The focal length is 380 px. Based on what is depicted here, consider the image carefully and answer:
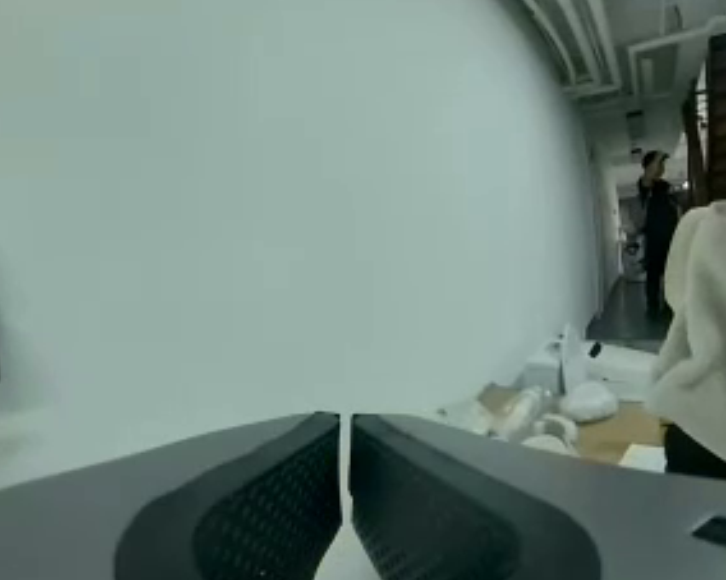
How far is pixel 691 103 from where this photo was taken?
11.060 feet

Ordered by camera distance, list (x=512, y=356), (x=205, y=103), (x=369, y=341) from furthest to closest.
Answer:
(x=512, y=356) → (x=369, y=341) → (x=205, y=103)

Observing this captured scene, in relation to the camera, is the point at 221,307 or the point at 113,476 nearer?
the point at 113,476

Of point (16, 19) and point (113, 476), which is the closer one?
point (113, 476)

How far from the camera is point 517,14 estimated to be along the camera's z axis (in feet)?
6.78

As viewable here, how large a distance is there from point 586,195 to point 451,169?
2.98 m

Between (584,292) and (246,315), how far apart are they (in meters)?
3.16

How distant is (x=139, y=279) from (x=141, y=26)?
15.29 inches

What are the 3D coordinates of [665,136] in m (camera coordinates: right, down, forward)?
(3.697, -1.694, 3.743)

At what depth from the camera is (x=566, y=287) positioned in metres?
2.48

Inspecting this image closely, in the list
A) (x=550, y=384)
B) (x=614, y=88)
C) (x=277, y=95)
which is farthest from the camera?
(x=614, y=88)

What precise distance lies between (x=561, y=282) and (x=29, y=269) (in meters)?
2.58

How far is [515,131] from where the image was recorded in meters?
1.75

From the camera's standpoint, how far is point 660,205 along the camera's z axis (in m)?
3.37

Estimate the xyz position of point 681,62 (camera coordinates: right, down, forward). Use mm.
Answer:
(3114, -2027, 2690)

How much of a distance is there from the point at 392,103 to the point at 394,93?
0.121ft

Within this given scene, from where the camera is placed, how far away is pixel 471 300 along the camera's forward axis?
4.290 feet

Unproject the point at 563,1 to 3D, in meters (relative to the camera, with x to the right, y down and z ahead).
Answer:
(1.264, -1.702, 1.790)

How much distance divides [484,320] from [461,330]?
18.9 cm

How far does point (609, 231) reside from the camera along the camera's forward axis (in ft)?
13.28

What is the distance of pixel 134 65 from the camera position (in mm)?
448

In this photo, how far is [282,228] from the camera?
2.244 ft

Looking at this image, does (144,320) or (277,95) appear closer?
(144,320)
